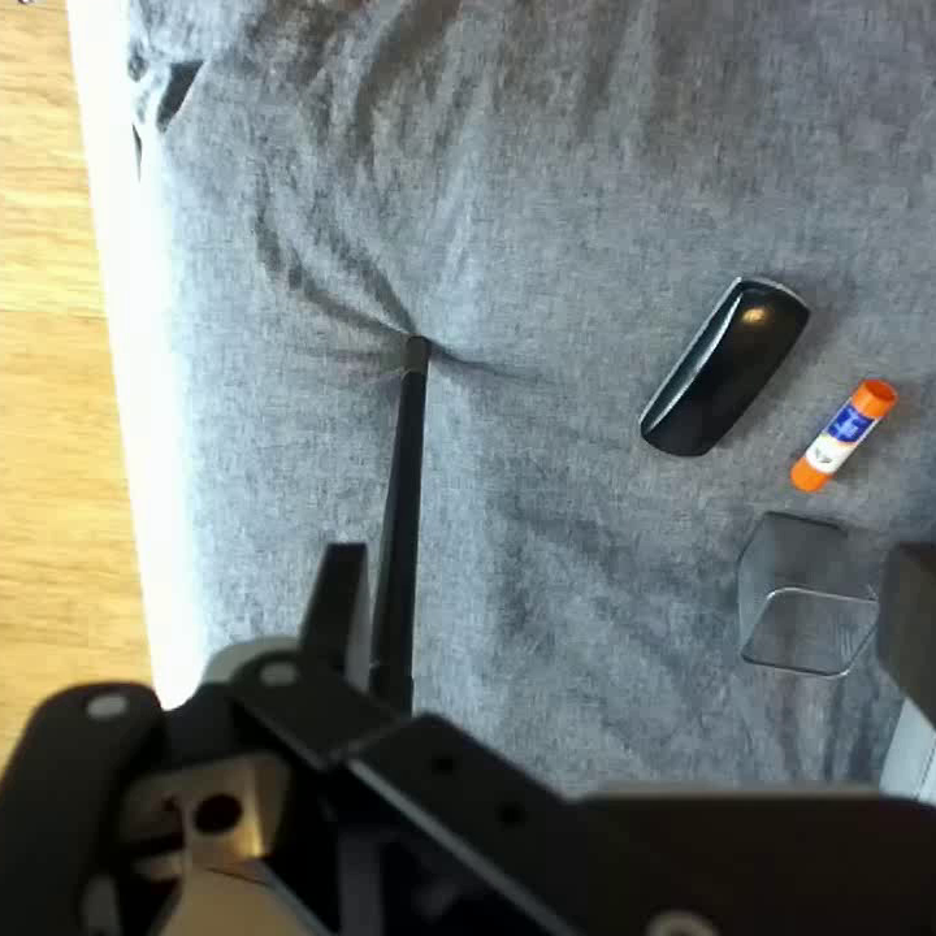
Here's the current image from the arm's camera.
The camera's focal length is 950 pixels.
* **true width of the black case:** 65 millimeters
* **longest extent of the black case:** 155 millimeters
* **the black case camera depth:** 715 millimeters
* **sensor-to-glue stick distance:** 743 millimeters
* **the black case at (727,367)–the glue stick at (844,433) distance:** 114 millimeters
